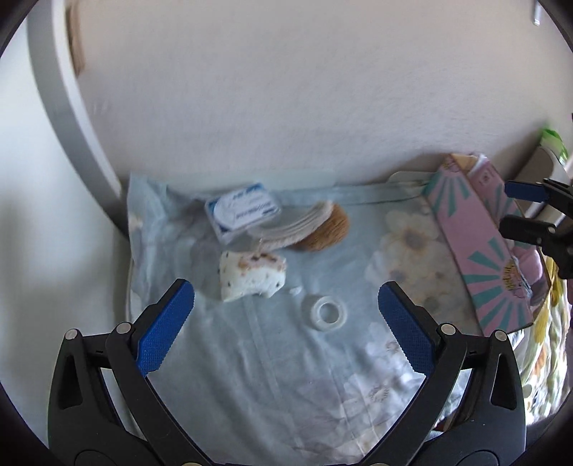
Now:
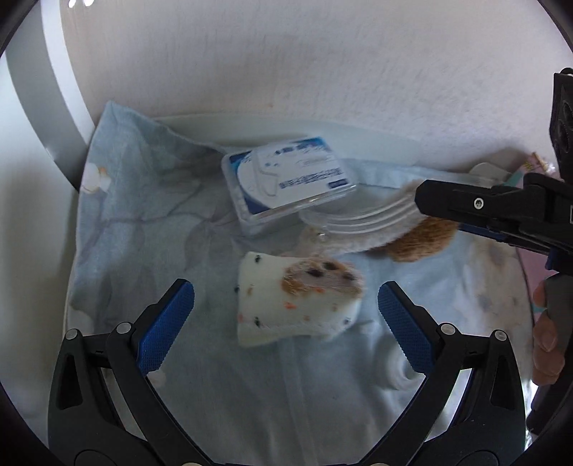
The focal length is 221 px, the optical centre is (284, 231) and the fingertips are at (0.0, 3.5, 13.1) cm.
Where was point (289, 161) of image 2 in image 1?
[241, 201]
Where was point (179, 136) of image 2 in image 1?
[177, 191]
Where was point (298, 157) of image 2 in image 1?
[246, 198]
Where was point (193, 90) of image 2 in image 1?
[182, 163]
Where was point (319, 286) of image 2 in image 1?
[257, 265]
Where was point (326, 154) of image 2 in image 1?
[262, 194]
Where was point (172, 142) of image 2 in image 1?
[173, 195]
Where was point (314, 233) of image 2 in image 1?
[258, 240]
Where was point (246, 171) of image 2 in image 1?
[218, 210]
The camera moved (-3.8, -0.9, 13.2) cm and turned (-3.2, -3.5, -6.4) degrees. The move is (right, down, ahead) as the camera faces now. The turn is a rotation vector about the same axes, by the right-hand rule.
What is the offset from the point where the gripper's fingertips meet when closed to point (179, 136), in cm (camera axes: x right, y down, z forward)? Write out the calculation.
Match in image 1: (177, 191)
Lens distortion: too large to triangulate
Depth: about 16.6 cm
Right of the camera: about -9.2 cm
Down from the camera: about -8.3 cm
Offset = (right, down, depth) - fingertips = (-9.2, -8.3, 16.6) - (0.0, 3.5, 13.1) = (-9.2, -11.8, 3.5) cm
Between the fingers? no
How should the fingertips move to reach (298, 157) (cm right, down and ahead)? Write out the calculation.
Match in image 1: (246, 198)
Lens distortion: small
Without the rotation = (246, 198) rotated by (3.2, 3.5, 6.4) degrees = (264, 182)
Shift in x = 264 - 298 = -34 px
Pixels from centre = 264 - 284 = -20 px
Depth = (focal length * move right - pixels from centre * move ahead) / shift = (221 * (-3.8) - (-20) * 13.2) / (-34) = (-839.8 - (-264)) / (-34) = -575.8 / (-34) = 16.9 cm
Right of the camera: about 1.1 cm
Down from the camera: about -5.9 cm
Offset = (right, down, depth) - fingertips = (1.1, -5.9, 16.9) - (0.0, 3.5, 13.1) = (1.1, -9.4, 3.8) cm
Between the fingers? no
